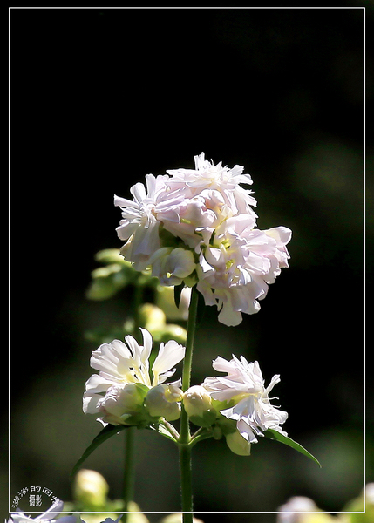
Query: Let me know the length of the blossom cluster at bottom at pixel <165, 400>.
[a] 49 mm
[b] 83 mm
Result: b
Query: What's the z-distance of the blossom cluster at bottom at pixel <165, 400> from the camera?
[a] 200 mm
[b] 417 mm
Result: b
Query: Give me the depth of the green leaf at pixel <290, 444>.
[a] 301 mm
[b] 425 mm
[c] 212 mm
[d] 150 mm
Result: b
